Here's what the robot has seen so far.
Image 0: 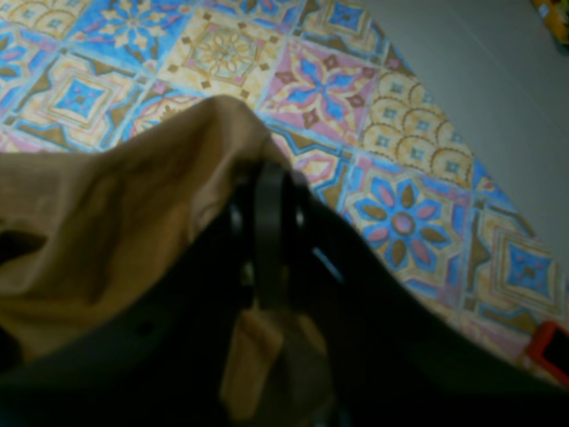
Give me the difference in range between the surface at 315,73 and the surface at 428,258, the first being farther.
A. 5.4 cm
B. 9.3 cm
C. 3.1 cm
A. 5.4 cm
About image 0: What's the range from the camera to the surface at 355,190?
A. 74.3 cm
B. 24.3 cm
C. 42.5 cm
B. 24.3 cm
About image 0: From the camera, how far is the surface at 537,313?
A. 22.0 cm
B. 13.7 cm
A. 22.0 cm
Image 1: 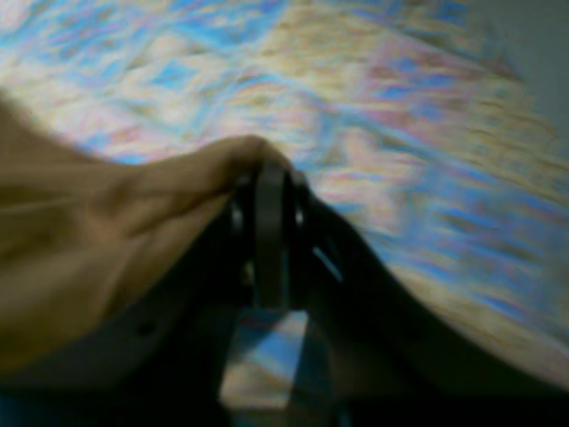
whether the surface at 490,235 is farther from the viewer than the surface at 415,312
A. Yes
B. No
A. Yes
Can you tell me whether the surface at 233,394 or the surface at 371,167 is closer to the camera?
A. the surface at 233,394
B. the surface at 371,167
A. the surface at 233,394
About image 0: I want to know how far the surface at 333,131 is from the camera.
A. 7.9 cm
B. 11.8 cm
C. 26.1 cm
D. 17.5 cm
C. 26.1 cm
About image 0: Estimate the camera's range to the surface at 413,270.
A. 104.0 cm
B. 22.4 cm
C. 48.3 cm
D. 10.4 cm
B. 22.4 cm
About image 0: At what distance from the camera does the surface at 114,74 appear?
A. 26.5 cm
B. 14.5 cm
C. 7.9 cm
A. 26.5 cm
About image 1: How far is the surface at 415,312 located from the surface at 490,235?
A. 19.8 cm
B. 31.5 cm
A. 19.8 cm
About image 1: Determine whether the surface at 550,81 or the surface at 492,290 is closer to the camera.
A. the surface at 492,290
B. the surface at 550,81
A. the surface at 492,290
